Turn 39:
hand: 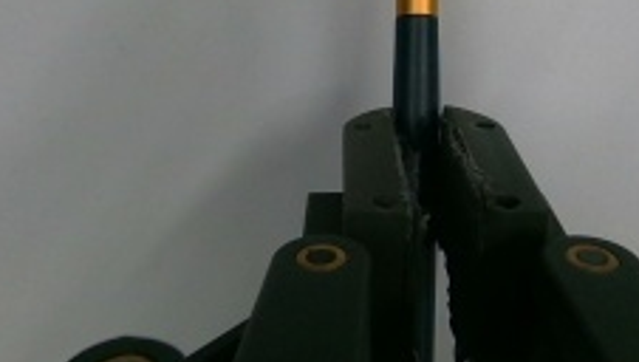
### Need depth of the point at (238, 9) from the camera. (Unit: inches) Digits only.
5.0

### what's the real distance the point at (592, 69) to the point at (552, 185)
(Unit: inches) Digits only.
1.0

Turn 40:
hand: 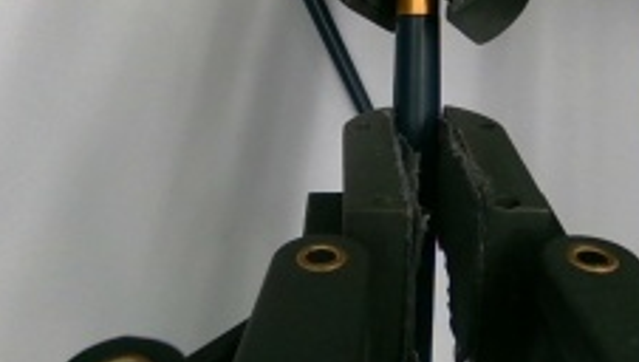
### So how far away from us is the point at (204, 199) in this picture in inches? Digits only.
8.3

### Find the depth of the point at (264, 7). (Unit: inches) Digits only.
9.3

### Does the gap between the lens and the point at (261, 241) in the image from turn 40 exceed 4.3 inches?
Yes

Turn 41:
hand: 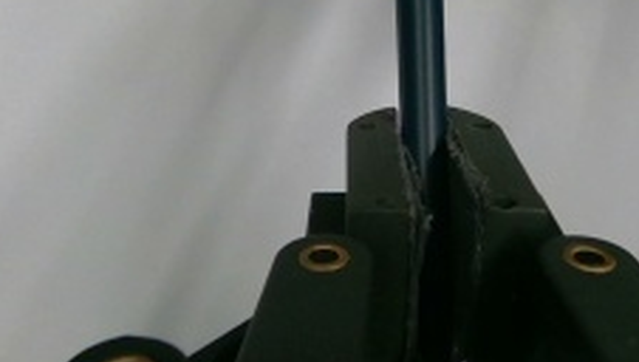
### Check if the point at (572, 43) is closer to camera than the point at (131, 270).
No

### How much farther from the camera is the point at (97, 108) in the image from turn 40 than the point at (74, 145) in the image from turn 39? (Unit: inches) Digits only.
3.6

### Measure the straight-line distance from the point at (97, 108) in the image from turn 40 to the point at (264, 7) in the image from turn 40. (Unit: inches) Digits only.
2.8

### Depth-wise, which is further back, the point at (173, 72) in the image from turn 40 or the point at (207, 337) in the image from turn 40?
point at (173, 72) in the image from turn 40

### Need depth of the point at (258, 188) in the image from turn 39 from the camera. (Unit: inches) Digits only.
5.0

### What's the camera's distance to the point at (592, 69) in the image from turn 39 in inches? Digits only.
4.7

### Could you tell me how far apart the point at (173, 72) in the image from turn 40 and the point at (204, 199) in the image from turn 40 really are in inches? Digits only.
2.0

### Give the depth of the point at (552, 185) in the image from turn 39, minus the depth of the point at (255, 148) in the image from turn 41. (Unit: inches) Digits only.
-3.7

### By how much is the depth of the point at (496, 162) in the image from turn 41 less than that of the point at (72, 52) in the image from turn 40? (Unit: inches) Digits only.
5.6

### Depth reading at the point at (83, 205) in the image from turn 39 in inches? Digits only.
5.2

